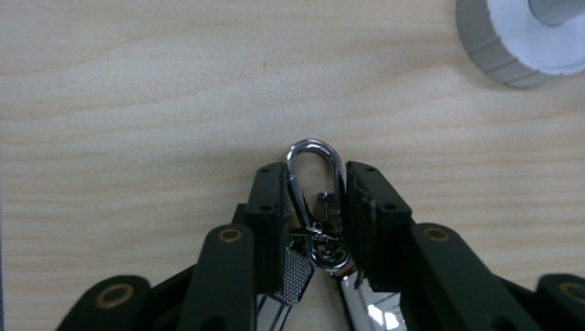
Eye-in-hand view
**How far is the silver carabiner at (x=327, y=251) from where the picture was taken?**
9.6 centimetres

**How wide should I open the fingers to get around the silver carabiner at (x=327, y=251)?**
1.5 centimetres

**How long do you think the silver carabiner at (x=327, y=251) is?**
4.6 centimetres

